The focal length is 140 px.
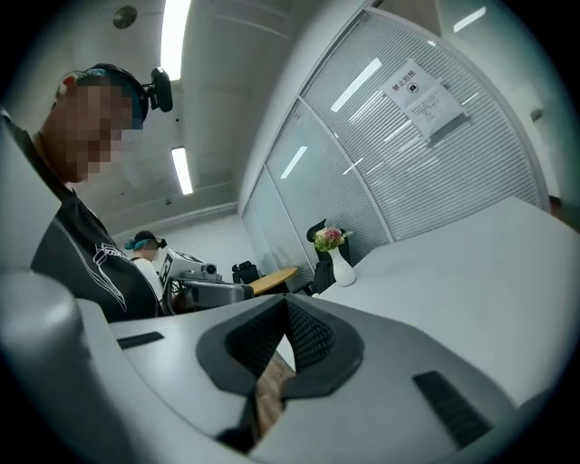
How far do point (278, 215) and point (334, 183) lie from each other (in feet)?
3.83

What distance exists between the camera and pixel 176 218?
2.84 metres

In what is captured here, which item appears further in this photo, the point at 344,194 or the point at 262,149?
the point at 262,149

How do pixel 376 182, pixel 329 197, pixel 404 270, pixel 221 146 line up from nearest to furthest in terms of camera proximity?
pixel 404 270 < pixel 376 182 < pixel 329 197 < pixel 221 146

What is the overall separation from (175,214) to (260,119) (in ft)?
12.26

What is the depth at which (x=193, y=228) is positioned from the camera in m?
3.43

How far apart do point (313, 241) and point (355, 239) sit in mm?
473

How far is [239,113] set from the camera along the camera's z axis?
7.238ft

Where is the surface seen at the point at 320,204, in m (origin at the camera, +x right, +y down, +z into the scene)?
(0.331, -0.265, 1.443)

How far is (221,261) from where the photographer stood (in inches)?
135.64

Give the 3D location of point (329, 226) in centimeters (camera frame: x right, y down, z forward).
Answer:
(42.3, -3.0, 142.4)

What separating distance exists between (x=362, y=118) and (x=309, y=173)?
75.5cm

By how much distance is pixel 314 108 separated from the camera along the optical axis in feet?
3.59

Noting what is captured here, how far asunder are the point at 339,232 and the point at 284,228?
1545 mm

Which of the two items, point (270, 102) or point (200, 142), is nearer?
point (270, 102)

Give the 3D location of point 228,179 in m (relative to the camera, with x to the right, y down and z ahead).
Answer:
(-1.876, -1.516, 3.908)

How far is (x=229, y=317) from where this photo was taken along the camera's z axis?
6.8cm

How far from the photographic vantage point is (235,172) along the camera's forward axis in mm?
3427

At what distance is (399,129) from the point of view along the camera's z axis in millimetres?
641

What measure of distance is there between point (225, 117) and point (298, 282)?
3464 mm

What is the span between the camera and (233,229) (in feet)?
12.72

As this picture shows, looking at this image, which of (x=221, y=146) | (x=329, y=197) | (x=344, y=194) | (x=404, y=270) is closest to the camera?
(x=404, y=270)

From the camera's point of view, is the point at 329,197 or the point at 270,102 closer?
the point at 329,197
